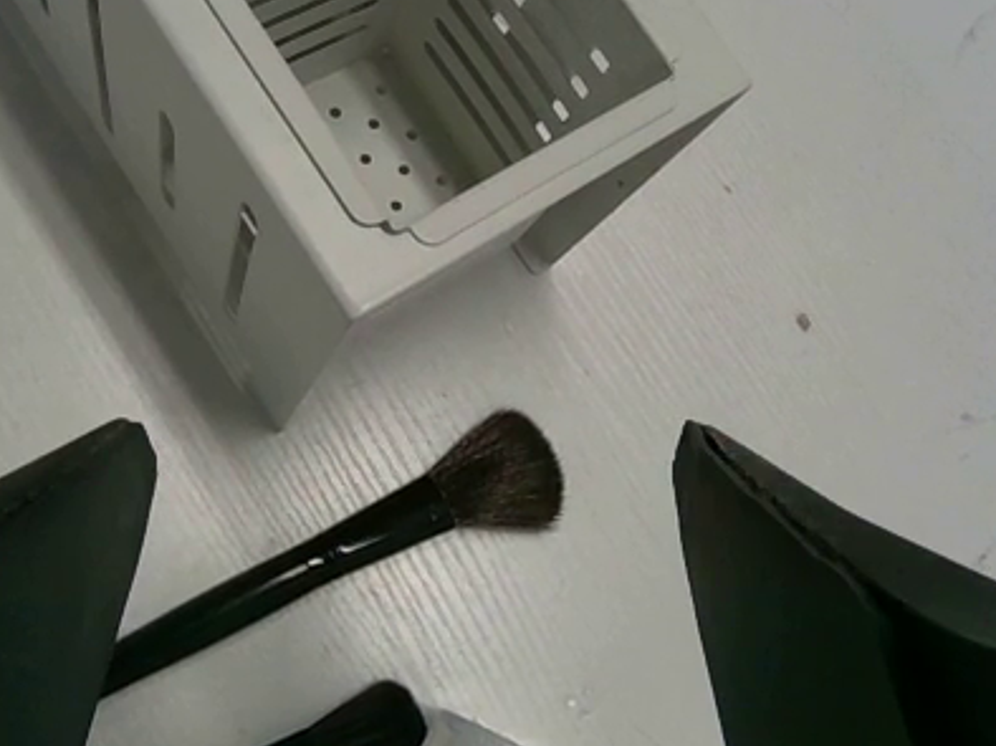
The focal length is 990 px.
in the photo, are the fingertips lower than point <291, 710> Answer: No.
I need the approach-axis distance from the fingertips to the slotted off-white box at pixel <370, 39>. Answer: 177 millimeters or so.
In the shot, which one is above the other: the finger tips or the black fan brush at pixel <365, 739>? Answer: The finger tips appear above the black fan brush at pixel <365, 739> in the shot.
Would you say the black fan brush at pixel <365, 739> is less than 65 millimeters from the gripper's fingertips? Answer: no
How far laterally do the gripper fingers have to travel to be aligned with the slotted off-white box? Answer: Probably 20 millimeters left.
